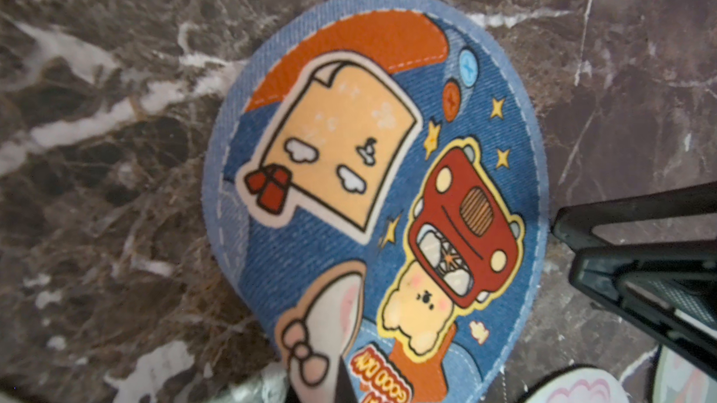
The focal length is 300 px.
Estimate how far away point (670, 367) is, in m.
0.221
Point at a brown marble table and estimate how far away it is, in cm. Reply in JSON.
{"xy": [44, 168], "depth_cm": 7.5}
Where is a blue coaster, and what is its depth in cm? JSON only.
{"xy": [369, 223], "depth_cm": 8.4}
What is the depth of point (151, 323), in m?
0.088
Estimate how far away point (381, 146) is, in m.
0.092
